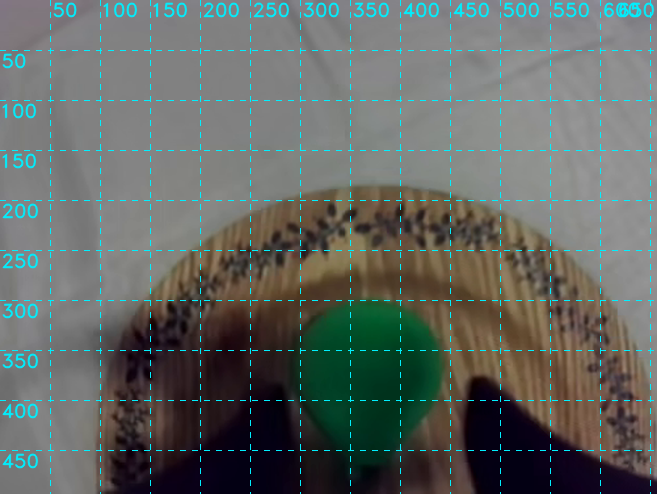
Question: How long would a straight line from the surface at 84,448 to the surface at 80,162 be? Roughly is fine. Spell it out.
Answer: twenty centimetres

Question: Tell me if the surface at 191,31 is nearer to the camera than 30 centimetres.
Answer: no

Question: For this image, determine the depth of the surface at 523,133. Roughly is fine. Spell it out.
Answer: thirty-two centimetres

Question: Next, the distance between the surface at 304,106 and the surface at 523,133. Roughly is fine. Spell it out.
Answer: fifteen centimetres

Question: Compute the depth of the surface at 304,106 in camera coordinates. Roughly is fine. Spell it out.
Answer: thirty-four centimetres

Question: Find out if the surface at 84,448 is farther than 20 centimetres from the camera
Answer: yes

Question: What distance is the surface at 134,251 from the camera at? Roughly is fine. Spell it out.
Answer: thirty-two centimetres

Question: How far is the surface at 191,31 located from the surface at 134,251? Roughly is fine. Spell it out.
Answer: eighteen centimetres

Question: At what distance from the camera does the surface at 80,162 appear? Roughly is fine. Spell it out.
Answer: thirty-four centimetres

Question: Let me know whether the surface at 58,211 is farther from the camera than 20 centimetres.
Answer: yes

